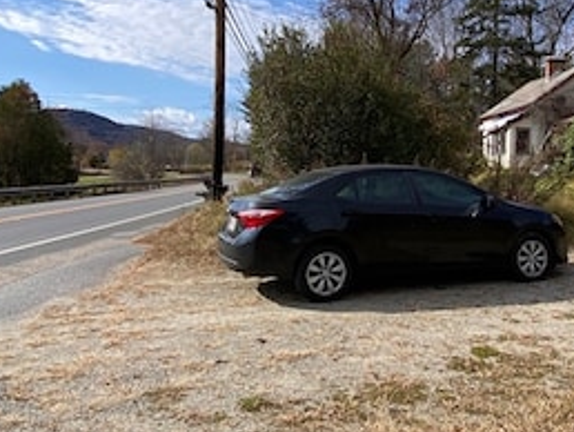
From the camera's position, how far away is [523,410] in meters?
3.95

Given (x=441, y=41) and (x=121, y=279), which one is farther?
(x=441, y=41)

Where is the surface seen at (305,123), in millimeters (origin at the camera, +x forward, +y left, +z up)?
(12684, -410, 1801)

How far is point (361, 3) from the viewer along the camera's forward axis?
35682 mm

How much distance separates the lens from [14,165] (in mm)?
40914

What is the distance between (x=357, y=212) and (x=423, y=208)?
0.83 metres

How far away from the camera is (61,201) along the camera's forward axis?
104ft

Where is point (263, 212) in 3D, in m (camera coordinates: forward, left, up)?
(7.16, 0.21, 0.06)

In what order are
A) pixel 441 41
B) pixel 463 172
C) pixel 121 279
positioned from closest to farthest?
1. pixel 121 279
2. pixel 463 172
3. pixel 441 41

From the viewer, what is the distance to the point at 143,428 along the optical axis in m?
4.01

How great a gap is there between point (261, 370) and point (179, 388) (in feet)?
2.03

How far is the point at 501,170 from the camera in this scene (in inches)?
502

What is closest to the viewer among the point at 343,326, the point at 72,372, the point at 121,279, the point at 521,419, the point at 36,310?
the point at 521,419

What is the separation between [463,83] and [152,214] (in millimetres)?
30440

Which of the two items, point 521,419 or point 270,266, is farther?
point 270,266

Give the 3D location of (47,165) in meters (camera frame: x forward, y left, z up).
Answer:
(43.31, 14.62, 3.34)

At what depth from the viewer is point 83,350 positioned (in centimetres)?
565

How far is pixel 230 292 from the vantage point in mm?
7920

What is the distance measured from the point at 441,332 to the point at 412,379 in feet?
4.39

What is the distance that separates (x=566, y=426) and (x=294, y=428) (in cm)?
150

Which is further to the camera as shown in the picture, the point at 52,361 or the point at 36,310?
the point at 36,310

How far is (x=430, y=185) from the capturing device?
7667mm

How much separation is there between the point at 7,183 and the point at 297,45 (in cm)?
3131
